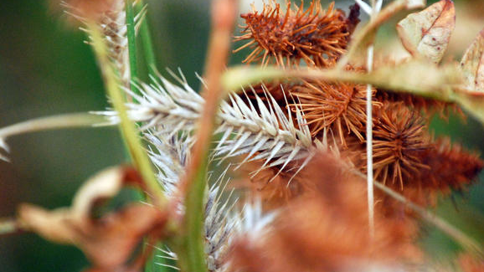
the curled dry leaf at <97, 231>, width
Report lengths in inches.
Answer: Approx. 0.4 inches.
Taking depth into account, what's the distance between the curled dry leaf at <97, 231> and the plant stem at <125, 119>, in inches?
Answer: Approx. 0.9 inches.
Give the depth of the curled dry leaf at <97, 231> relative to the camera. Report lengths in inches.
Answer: Approx. 4.2 inches.
